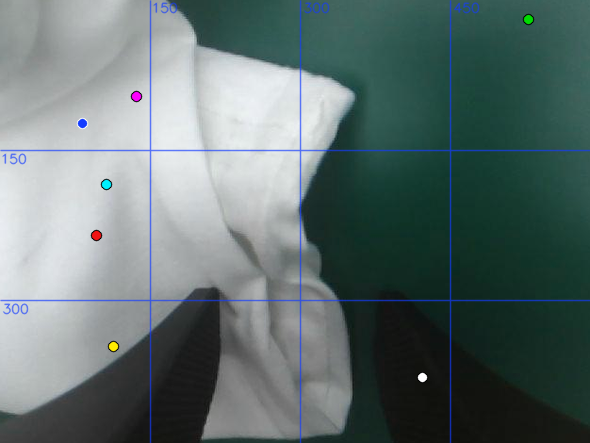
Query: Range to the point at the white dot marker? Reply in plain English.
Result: I'd say 87 mm.
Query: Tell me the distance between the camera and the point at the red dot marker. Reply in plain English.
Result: Around 117 mm.
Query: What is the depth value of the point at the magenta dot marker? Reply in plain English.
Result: 111 mm.
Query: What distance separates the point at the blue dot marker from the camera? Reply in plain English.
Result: Around 115 mm.
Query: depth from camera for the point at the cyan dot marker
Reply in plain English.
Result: About 115 mm from the camera.
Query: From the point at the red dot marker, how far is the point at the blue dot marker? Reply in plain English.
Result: roughly 28 mm
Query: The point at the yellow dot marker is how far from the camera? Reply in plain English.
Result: 124 mm.
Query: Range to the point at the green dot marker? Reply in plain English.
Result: 90 mm or so.
